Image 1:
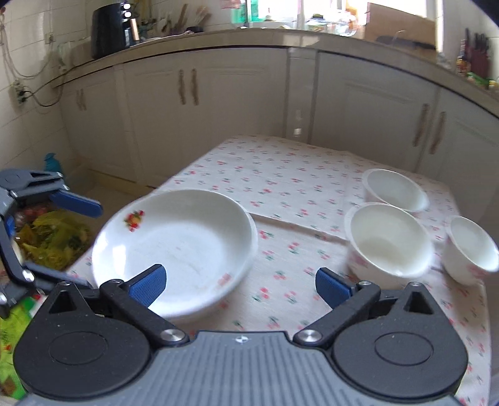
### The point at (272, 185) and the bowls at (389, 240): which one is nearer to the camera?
the bowls at (389, 240)

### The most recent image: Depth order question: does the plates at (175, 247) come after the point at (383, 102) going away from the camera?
no

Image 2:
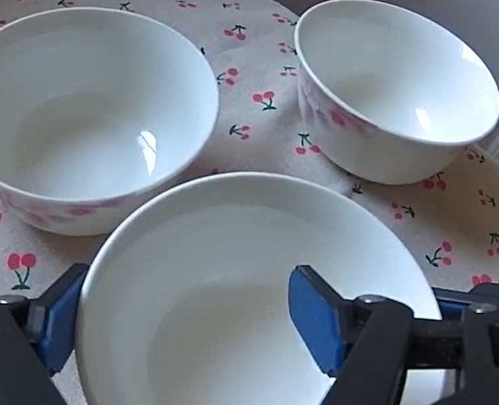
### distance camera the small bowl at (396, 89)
~29.2 cm

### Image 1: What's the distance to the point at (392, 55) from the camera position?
~39.9 cm

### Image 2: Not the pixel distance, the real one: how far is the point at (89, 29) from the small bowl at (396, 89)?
~17.9 cm

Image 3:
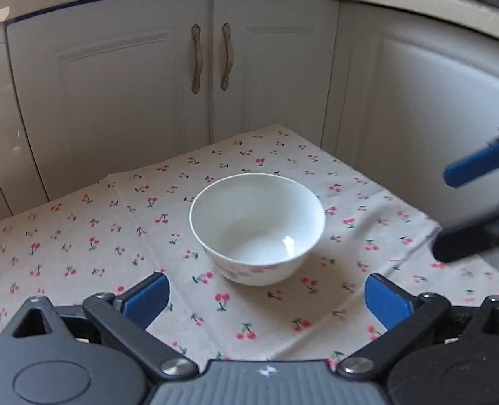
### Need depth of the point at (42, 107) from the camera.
~42.4 cm

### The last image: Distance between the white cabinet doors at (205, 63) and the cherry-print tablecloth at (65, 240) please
~44.3 cm

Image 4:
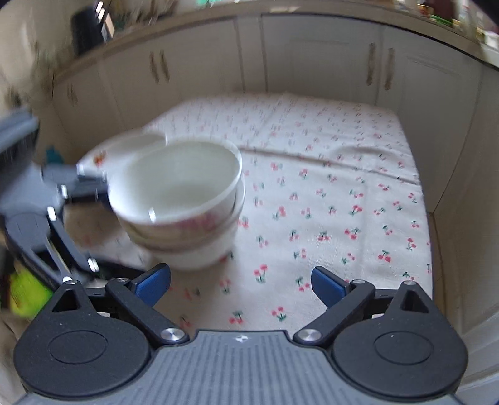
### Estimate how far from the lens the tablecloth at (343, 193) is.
~26.3 cm

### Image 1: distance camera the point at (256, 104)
~71.7 cm

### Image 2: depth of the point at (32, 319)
~10.7 cm

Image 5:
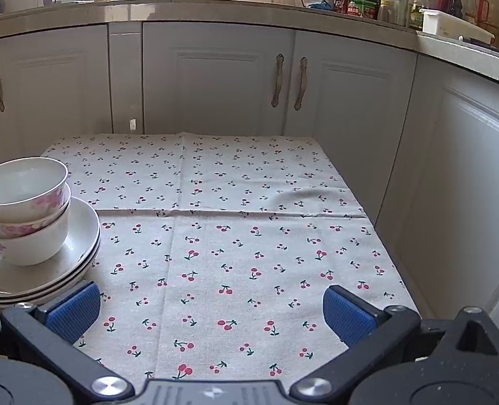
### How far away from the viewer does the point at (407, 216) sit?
~98.6 cm

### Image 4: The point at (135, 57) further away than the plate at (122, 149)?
yes

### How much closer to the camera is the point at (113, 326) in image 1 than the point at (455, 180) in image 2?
21.8 cm

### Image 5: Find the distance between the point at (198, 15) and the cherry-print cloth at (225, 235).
~56.2 cm

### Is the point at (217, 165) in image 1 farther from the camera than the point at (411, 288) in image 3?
yes

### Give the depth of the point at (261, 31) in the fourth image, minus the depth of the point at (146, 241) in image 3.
29.3 cm

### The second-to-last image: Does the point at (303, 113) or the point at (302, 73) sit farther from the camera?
the point at (302, 73)

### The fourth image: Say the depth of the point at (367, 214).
~23.4 cm

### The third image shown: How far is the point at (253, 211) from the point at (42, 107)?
~42.1 cm

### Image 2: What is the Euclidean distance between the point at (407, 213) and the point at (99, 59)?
~17.0 cm

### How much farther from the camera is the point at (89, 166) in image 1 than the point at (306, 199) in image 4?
112.6 cm

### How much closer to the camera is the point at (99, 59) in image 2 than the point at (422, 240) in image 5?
67.3 cm

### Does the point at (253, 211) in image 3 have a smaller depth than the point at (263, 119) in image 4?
yes

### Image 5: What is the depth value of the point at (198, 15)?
~71.8 cm

